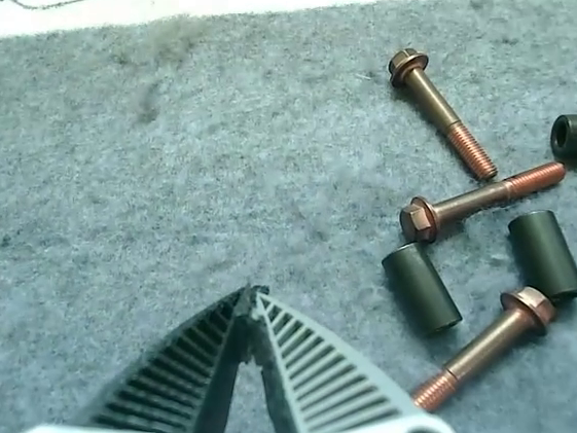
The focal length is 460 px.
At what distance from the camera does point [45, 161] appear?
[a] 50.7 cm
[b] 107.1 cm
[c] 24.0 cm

[c]

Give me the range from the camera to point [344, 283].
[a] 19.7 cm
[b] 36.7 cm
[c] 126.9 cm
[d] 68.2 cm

[a]

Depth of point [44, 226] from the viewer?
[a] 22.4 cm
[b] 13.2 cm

[a]

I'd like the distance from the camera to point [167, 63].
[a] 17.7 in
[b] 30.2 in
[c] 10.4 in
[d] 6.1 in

[c]

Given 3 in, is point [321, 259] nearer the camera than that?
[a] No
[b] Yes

[a]

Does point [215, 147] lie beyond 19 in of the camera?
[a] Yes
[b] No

[b]

